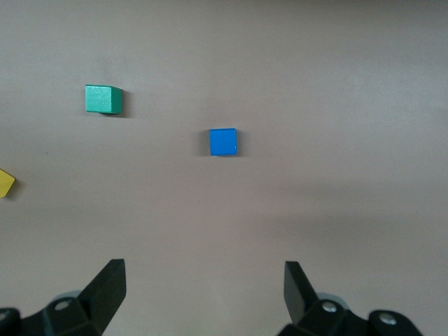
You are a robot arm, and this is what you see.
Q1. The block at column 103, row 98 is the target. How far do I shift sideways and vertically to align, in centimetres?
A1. You'd go 21.1cm left and 15.0cm up.

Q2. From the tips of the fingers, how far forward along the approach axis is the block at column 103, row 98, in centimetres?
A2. Around 35.3cm forward.

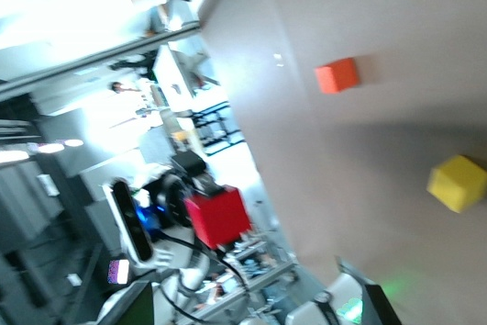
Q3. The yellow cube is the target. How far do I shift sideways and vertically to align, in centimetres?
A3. You'd go 24.1cm right and 0.0cm up.

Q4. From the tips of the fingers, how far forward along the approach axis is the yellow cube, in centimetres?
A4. Around 29.6cm forward.

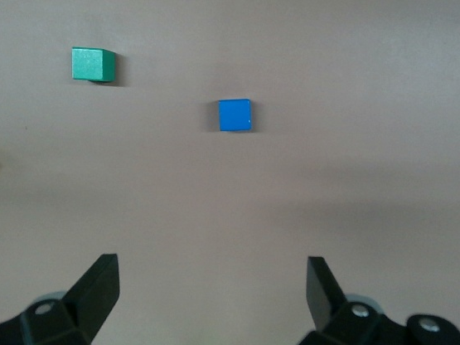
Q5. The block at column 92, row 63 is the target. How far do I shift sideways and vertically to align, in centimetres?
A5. You'd go 21.1cm left and 15.0cm up.

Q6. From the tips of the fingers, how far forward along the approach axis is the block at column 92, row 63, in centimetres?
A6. Around 35.3cm forward.

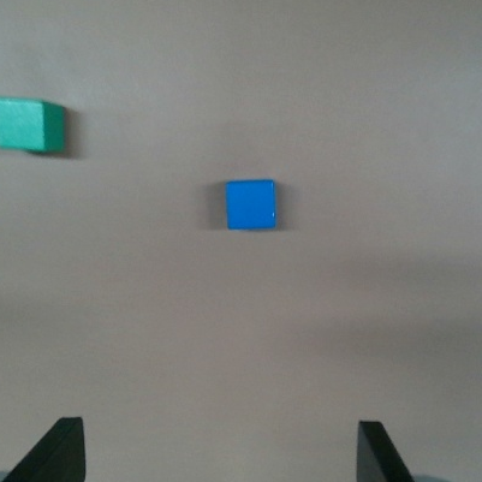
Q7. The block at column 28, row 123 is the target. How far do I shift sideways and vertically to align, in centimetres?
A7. You'd go 21.2cm left and 16.2cm up.

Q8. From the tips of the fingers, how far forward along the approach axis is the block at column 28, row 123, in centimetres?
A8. Around 31.5cm forward.

